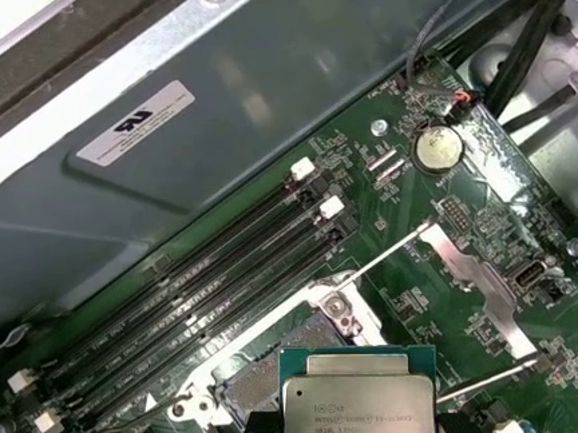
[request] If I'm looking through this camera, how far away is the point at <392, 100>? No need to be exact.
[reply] about 24 cm
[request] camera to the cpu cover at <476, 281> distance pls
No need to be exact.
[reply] about 23 cm
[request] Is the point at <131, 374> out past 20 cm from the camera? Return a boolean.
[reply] true
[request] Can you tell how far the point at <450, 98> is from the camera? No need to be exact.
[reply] about 24 cm
